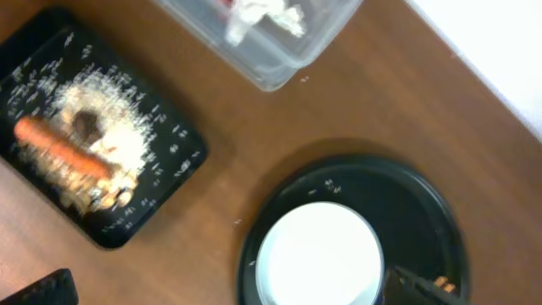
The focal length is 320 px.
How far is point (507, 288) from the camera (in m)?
0.517
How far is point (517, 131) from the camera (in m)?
0.543
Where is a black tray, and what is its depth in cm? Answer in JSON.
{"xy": [52, 46], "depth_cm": 41.3}
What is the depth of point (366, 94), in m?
0.495
